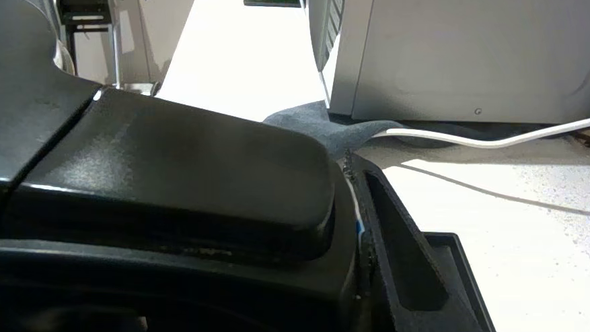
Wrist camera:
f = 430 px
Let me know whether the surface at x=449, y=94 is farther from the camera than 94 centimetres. no
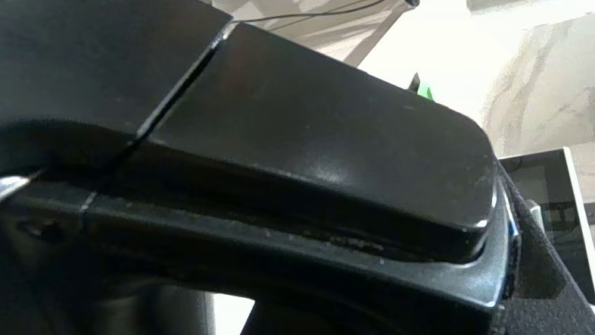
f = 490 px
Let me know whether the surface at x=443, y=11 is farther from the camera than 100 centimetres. yes
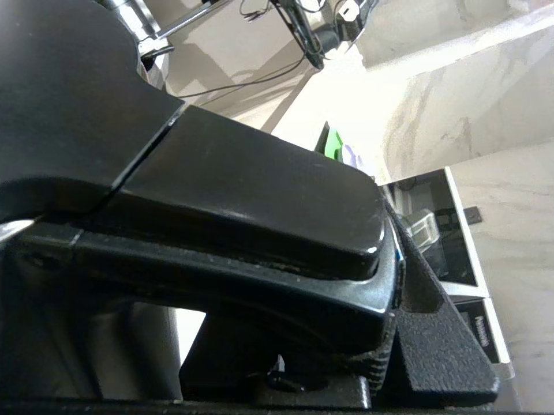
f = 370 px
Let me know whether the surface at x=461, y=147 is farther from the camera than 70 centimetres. yes
